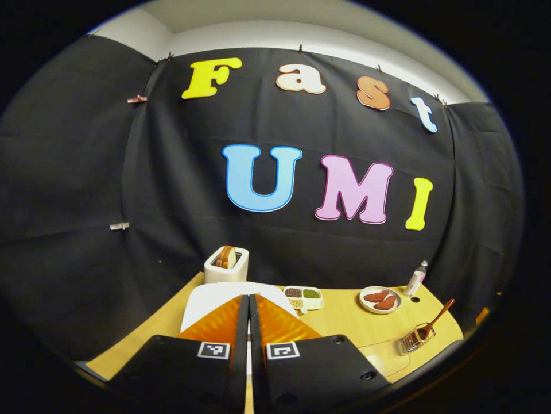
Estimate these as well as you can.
Q: The point at [332, 341] or the point at [154, 114]: which one is nearer the camera?
A: It looks like the point at [332, 341] is nearer.
Q: The point at [297, 226] or the point at [340, 307]: which one is nearer the camera?
A: It looks like the point at [340, 307] is nearer.
Q: Q: distance between the point at [340, 307] and the point at [297, 226] (centimetres)?
A: Roughly 42.0 centimetres.
Q: Estimate depth: the point at [171, 92]. Answer in centimetres.
A: 67.6 centimetres, roughly.
Q: What distance is the point at [337, 169] from the camera at (centimetres)?
A: Estimated at 73.3 centimetres.
